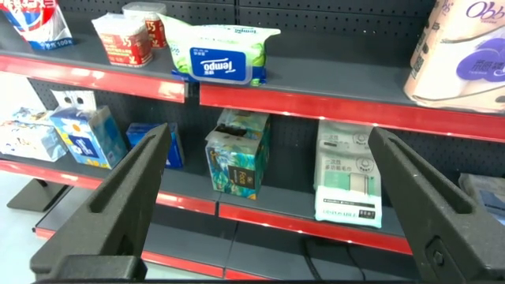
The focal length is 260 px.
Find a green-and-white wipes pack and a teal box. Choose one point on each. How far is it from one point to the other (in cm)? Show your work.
Green-and-white wipes pack: pixel (218, 50), depth ≈ 42.3 cm
Teal box: pixel (87, 127), depth ≈ 70.6 cm
Difference in the image plane ≈ 40.6 cm
Depth difference = 70.6 - 42.3 = 28.3 cm
Distance = √(difference in the image plane² + depth difference²) = √(40.6² + 28.3²) = 49.5 cm
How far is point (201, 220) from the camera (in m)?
1.07
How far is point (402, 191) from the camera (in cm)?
9.8
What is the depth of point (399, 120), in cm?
44.6
